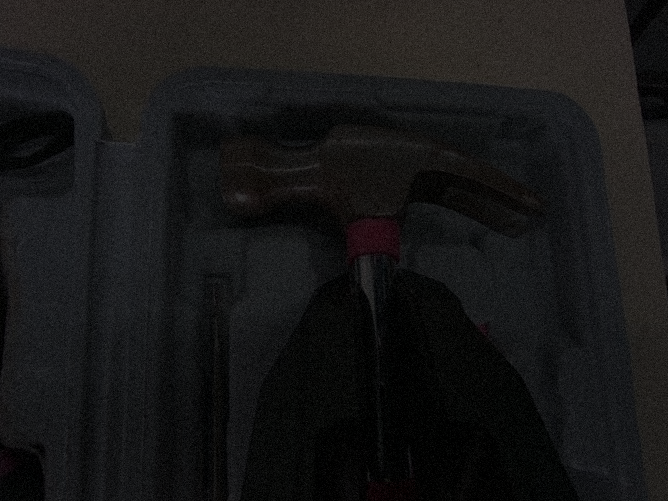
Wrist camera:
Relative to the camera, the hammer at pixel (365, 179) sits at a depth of 0.098 m.
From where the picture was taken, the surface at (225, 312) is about 0.106 m away.
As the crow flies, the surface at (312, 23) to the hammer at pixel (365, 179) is 0.080 m.
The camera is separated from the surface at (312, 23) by 0.148 m.
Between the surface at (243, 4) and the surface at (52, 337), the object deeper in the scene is the surface at (243, 4).
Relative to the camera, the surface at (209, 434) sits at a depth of 0.100 m.
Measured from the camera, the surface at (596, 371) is 0.108 m away.
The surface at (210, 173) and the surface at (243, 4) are 0.067 m apart.
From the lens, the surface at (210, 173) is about 0.117 m away.
